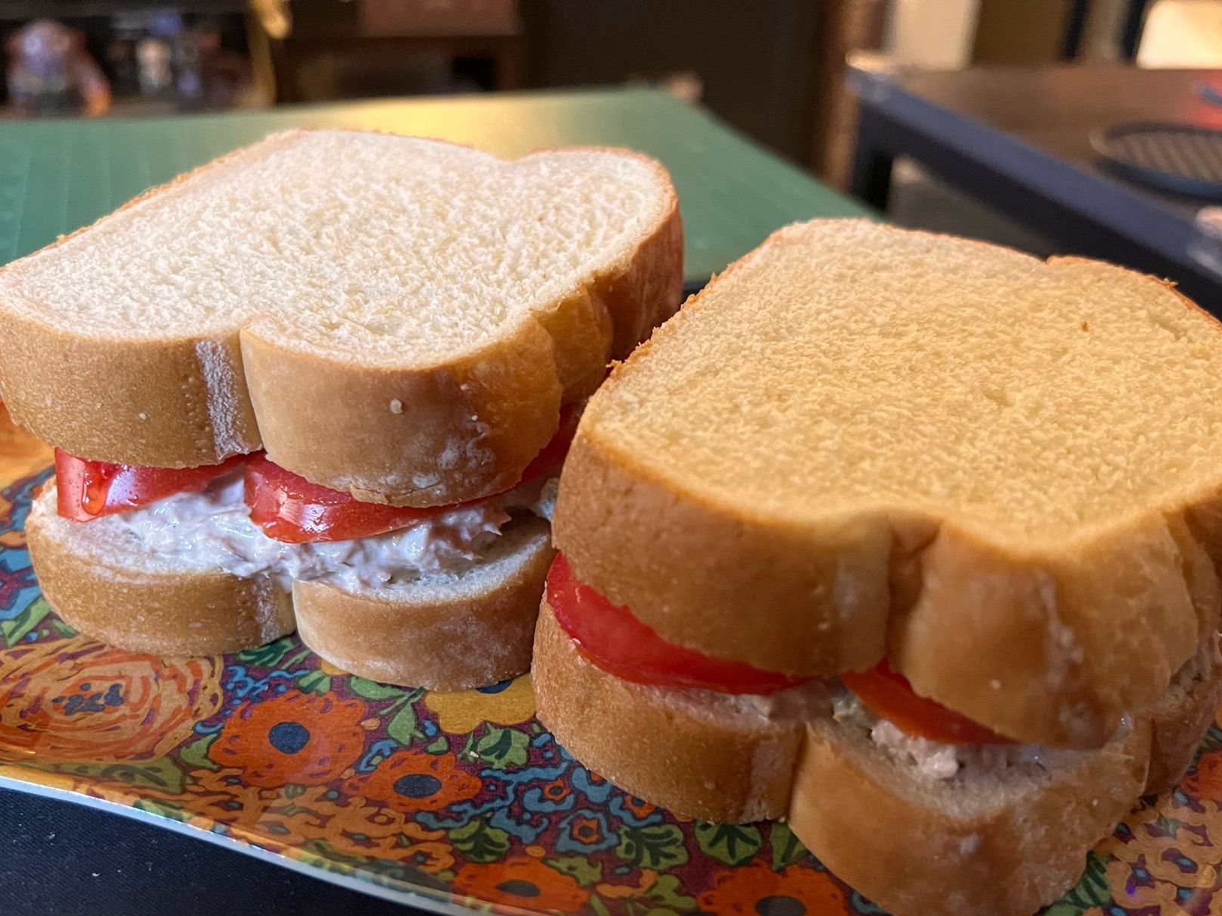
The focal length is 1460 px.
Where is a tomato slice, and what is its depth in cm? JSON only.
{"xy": [352, 515], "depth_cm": 26.0}
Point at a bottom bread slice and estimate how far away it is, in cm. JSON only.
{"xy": [867, 786], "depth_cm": 22.7}
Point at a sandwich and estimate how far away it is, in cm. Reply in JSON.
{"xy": [914, 559], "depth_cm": 21.8}
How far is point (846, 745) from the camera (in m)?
0.234
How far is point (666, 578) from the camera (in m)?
0.223
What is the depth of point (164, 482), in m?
0.269
